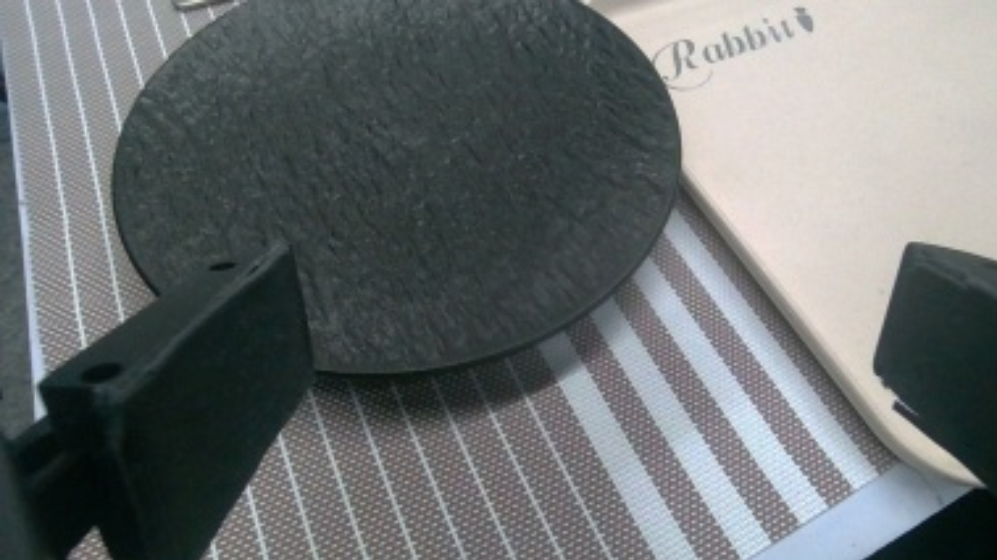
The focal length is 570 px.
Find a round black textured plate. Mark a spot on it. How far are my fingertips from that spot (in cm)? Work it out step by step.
Where the fingertips would meet: at (583, 291), depth: about 10.8 cm
Round black textured plate: at (435, 138), depth: about 23.1 cm
Forward = object depth - fingertip depth = 23.1 - 10.8 = 12.3 cm
Right of the fingertips: about -5.4 cm
Down from the fingertips: about -6.7 cm
Distance = sqrt(forward^2 + right^2 + down^2) = sqrt(12.3^2 + (-5.4)^2 + (-6.7)^2) = 15.0 cm
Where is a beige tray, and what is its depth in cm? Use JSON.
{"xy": [908, 124], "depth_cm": 26.0}
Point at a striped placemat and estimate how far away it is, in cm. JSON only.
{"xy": [540, 490], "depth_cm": 17.6}
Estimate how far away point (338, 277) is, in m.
0.193
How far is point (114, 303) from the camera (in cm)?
20.0
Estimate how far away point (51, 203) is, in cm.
22.0
